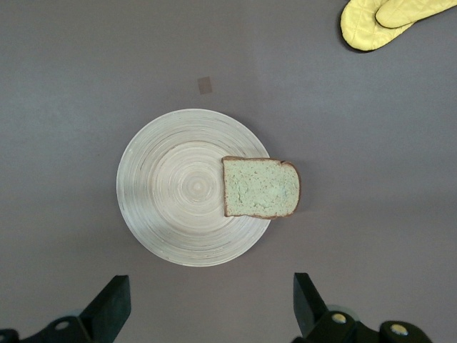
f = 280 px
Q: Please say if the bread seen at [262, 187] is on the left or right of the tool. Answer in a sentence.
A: To line up with the bread seen at [262, 187], the gripper must shift right.
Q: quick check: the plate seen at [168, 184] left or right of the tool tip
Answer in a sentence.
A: With respect to the fingers, the plate seen at [168, 184] is located on the left.
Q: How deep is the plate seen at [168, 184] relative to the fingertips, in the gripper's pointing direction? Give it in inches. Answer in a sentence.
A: Looking down the gripper's axis, the fingertips are behind the plate seen at [168, 184] by 15.1 inches.
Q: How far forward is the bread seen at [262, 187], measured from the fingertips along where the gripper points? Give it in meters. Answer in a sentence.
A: Measured along the approach axis, the fingertips are short of the bread seen at [262, 187] by 0.336 meters.
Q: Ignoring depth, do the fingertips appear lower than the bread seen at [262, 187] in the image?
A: Yes.
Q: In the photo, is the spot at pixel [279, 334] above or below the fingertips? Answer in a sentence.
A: The spot at pixel [279, 334] appears below the fingertips in the photo.
